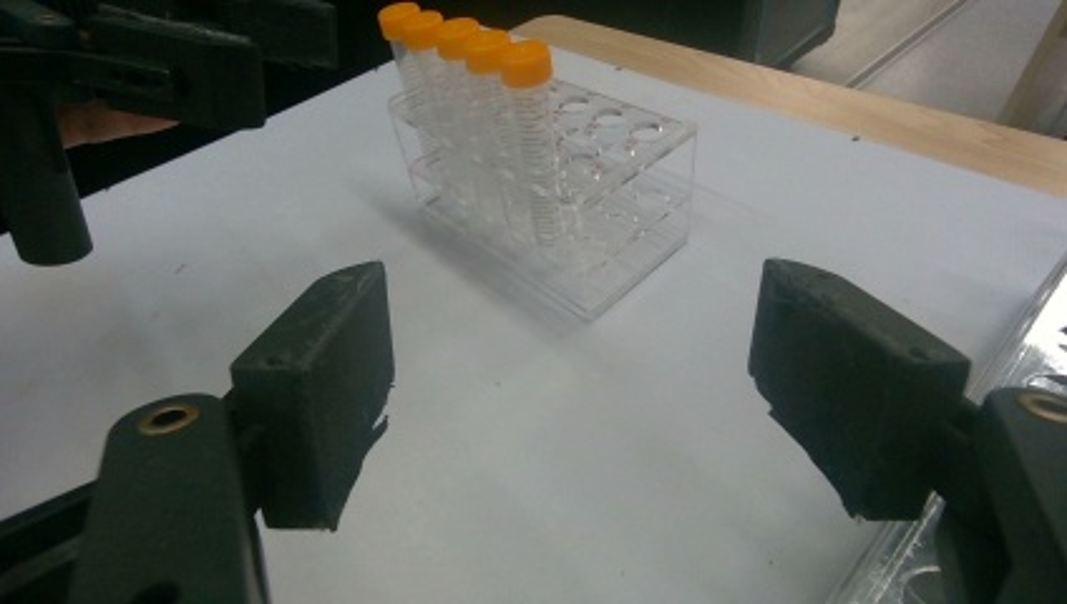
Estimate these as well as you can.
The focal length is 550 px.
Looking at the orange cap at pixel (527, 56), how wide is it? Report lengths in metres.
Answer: roughly 0.019 m
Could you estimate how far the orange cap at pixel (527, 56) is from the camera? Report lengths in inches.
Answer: Estimated at 8.4 in.
